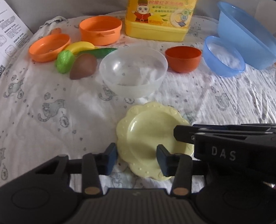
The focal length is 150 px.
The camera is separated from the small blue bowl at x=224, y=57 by 12.6 inches.
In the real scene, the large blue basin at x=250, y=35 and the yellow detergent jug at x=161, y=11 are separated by 8.6 inches, point to point.
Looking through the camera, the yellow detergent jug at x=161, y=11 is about 10.2 inches away.
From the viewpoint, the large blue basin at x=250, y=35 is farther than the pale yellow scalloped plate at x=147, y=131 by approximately 2.8 inches.
